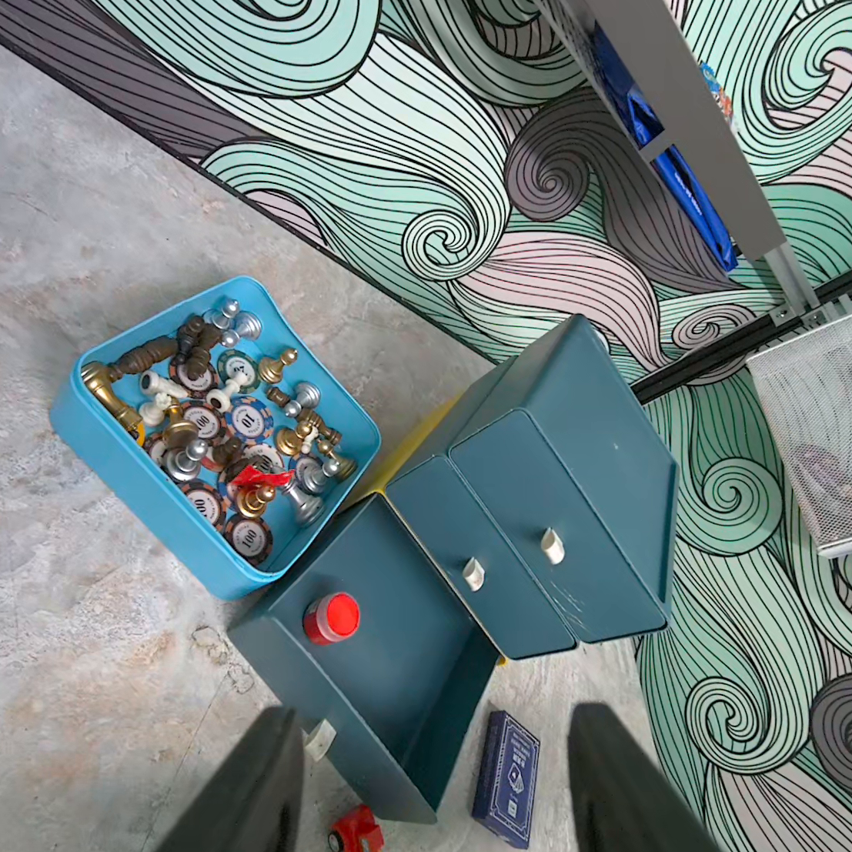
Before grasping the toy car, what lateral and vertical alignment move is needed, in cm? Format: JSON Count right and up as positive.
Answer: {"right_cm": -5.5, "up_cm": -30.8}
sideways offset the drawer at x=437, y=506 vs gripper
Give it in cm. Format: JSON Count right as positive.
Answer: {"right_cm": 0.2}
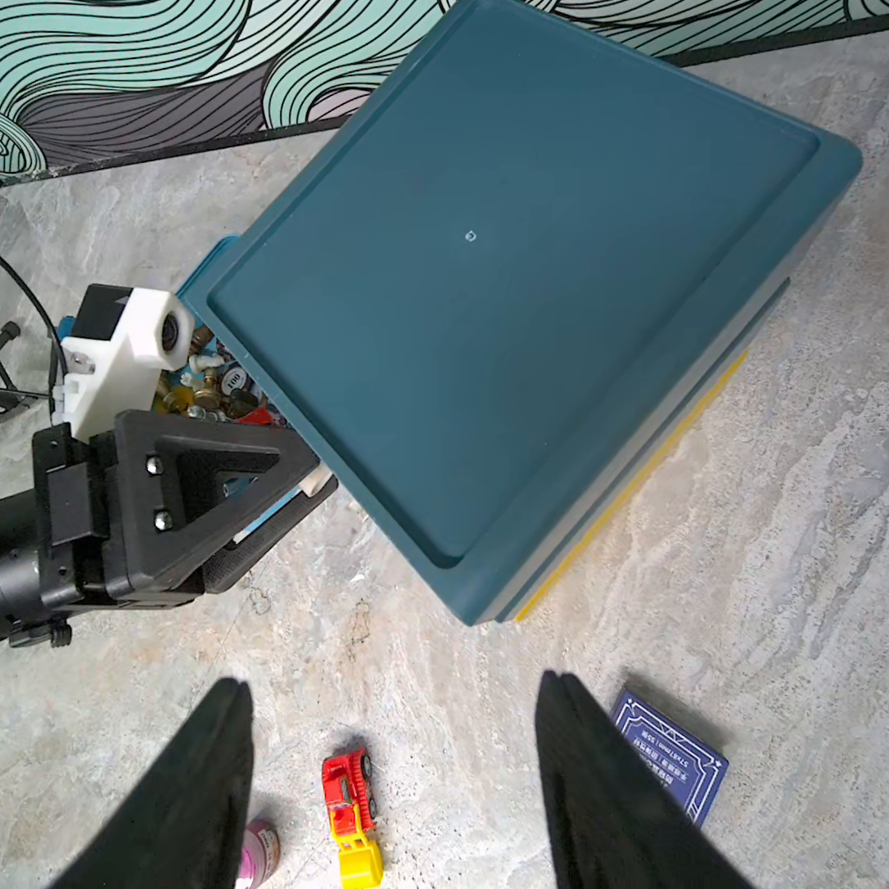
Before grasping the toy car, what lateral and vertical alignment move is needed, in cm? Format: JSON Count right and up as positive.
Answer: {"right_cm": -2.4, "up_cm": -28.2}
